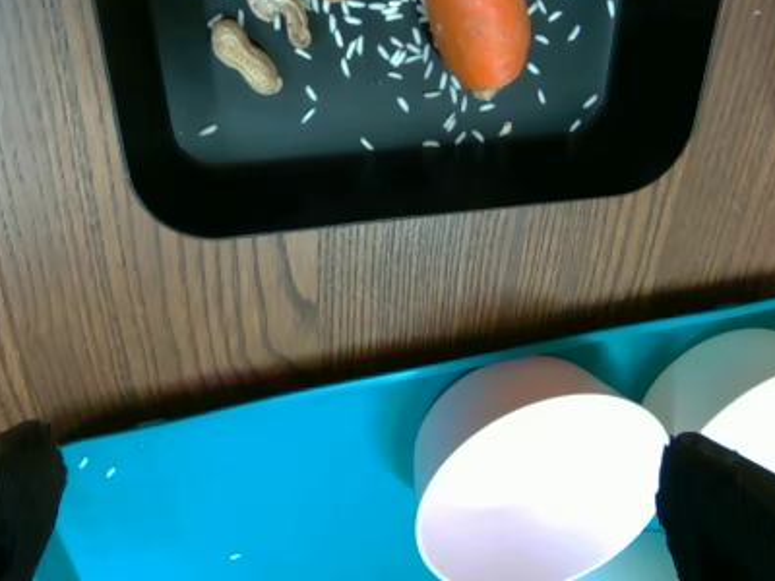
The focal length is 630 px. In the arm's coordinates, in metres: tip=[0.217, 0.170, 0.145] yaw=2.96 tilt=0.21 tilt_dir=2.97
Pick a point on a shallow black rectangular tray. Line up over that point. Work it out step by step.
Shallow black rectangular tray: pixel (276, 181)
Going straight down, the gripper lands at: (272, 148)
Error right in the picture ≈ 0.000 m
Error up in the picture ≈ -0.011 m
Picture right, in the arm's axes = (cos(yaw), sin(yaw)) = (cos(2.96), sin(2.96)) = (-0.984, 0.181)
Picture up, in the arm's axes = (-sin(yaw), cos(yaw)) = (-0.181, -0.984)
Move = error right × picture right + error up × picture up = 0.000 × (-0.984, 0.181) + (-0.011) × (-0.181, -0.984) = (0.002, 0.011) m
Goal = tip + move = (0.217, 0.170) + (0.002, 0.011) = (0.219, 0.181) m
Distance to move = √(0.002² + 0.011²) = 0.011 m
Lined up already (within 0.02 m)? 0.011 < 0.02, so yes
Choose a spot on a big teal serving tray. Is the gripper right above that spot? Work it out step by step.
Big teal serving tray: pixel (254, 490)
Going straight down, the gripper lands at: (272, 148)
Error right in the picture ≈ -0.017 m
Error up in the picture ≈ -0.171 m
Picture right, in the arm's axes = (cos(yaw), sin(yaw)) = (cos(2.96), sin(2.96)) = (-0.984, 0.181)
Picture up, in the arm's axes = (-sin(yaw), cos(yaw)) = (-0.181, -0.984)
Move = error right × picture right + error up × picture up = -0.017 × (-0.984, 0.181) + (-0.171) × (-0.181, -0.984) = (0.048, 0.165) m
Goal = tip + move = (0.217, 0.170) + (0.048, 0.165) = (0.265, 0.335) m
Distance to move = √(0.048² + 0.165²) = 0.172 m
Lined up (within 0.02 m)? 0.172 ≥ 0.02, so no
